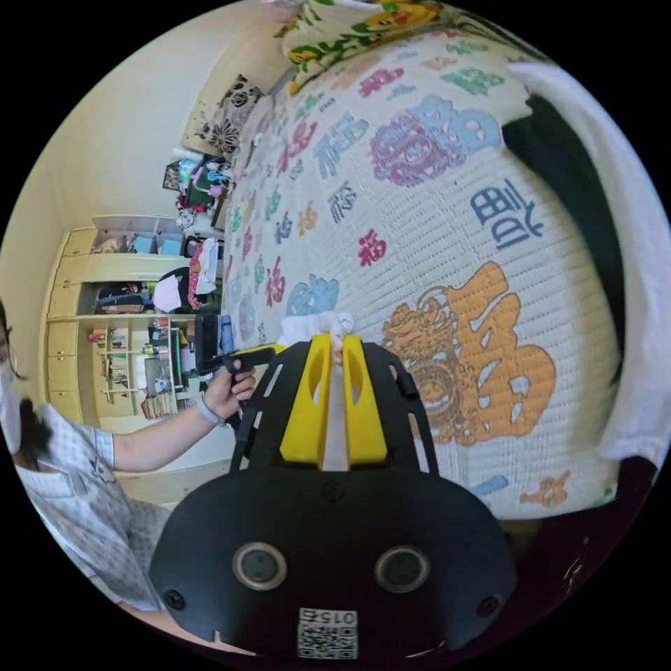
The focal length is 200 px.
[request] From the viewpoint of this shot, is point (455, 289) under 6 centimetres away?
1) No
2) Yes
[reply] 1
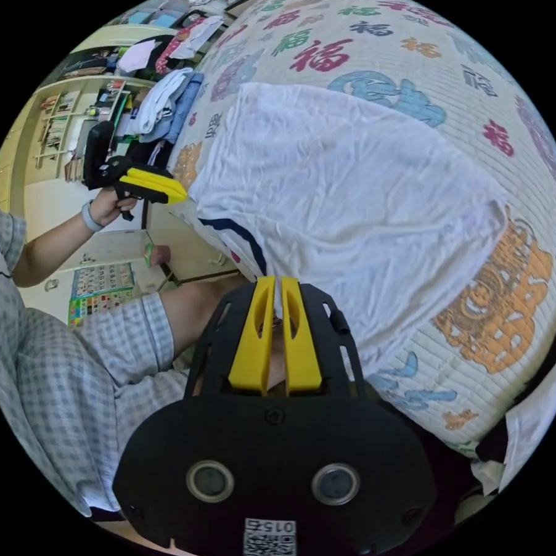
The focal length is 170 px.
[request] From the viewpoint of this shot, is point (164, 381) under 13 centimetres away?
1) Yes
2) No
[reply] 2
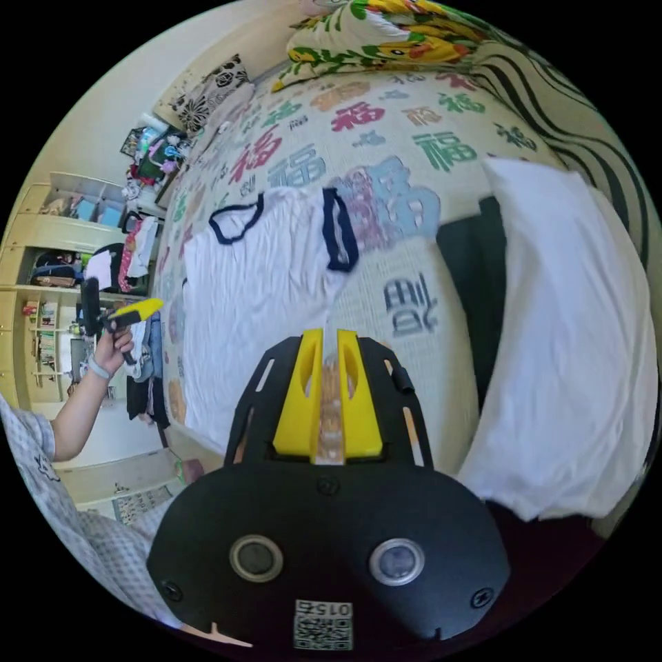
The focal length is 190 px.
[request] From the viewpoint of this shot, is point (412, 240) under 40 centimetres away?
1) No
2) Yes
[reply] 2
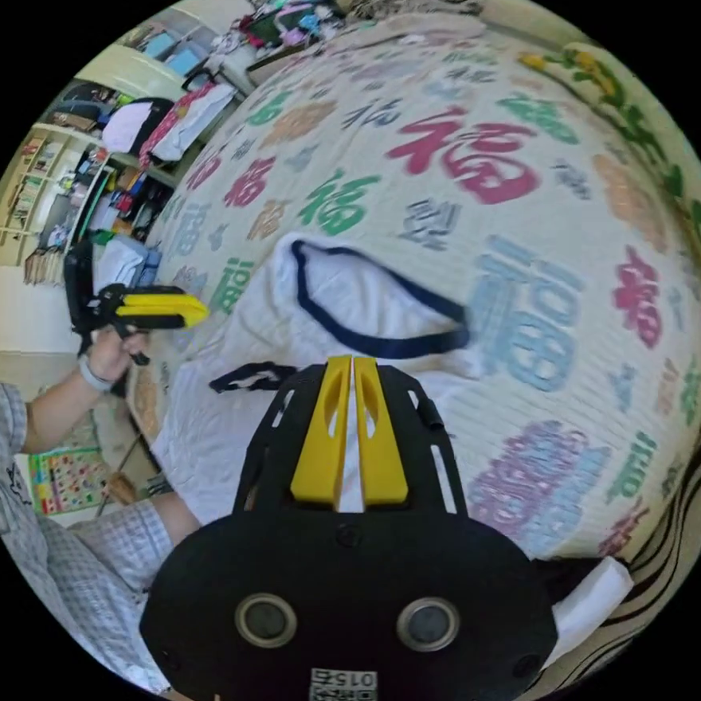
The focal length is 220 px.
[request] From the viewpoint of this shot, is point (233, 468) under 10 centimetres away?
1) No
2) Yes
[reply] 1
